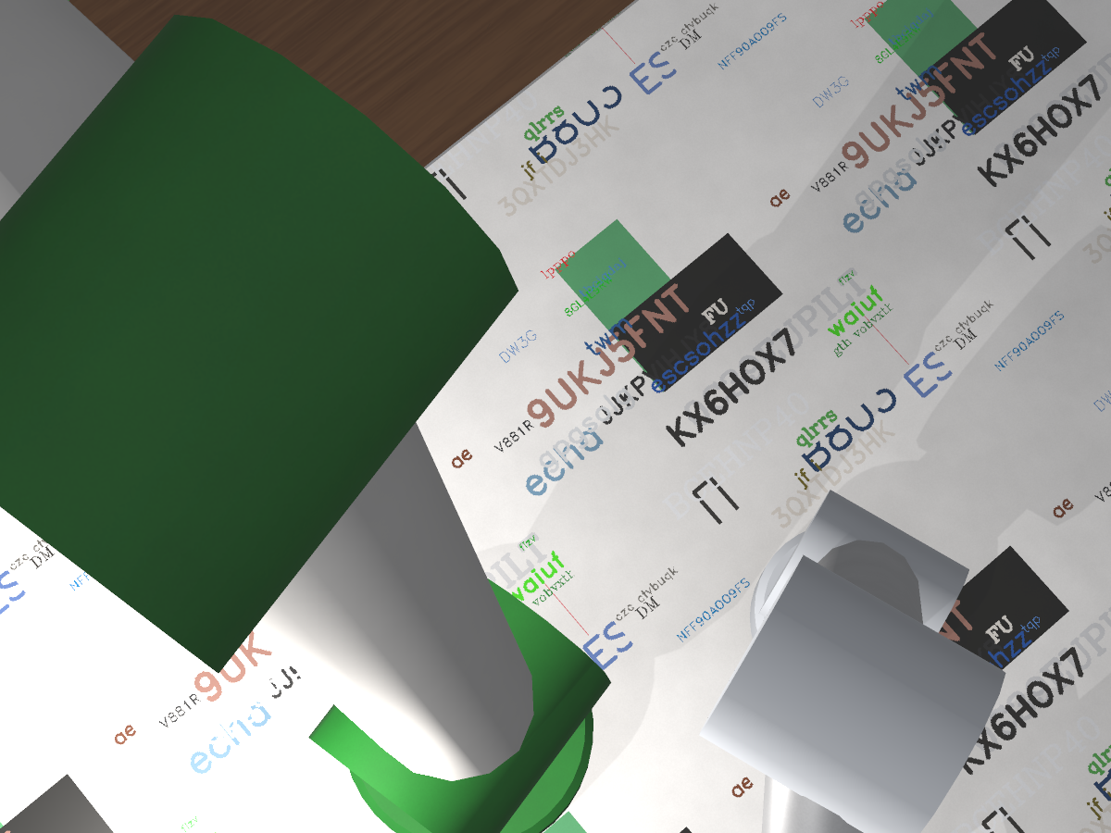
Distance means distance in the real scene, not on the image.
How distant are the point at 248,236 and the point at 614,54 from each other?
2.538 ft

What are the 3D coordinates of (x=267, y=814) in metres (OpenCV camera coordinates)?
(-0.141, 0.195, 1.071)

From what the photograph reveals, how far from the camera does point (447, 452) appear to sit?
1112 millimetres

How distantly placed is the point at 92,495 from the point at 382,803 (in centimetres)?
65.9

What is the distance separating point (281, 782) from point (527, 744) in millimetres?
193

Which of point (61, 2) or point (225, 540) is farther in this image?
point (61, 2)

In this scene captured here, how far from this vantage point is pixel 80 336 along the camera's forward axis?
0.405 m

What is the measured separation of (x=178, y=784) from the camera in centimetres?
107.4

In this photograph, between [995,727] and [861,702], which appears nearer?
[861,702]

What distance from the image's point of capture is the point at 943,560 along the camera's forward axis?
98.1 cm

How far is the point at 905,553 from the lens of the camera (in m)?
0.973

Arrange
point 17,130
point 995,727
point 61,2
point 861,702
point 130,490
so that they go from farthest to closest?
point 995,727 > point 861,702 > point 61,2 > point 17,130 > point 130,490

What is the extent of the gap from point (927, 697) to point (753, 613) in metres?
0.415

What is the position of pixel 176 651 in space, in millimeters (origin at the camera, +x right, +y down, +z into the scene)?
(-189, 117, 1089)

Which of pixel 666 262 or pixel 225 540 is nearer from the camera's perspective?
pixel 225 540

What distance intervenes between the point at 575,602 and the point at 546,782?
0.099 meters

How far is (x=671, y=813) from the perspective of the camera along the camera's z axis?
3.514 feet

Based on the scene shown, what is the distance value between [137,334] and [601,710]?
2.309 feet

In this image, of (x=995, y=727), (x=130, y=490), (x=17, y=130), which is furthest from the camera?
(x=995, y=727)

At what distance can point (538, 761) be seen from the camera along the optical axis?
94.0 centimetres

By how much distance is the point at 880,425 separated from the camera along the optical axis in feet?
3.659

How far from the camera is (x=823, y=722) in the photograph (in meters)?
0.656

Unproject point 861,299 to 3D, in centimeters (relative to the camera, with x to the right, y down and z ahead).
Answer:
(15.8, -6.1, 113.0)
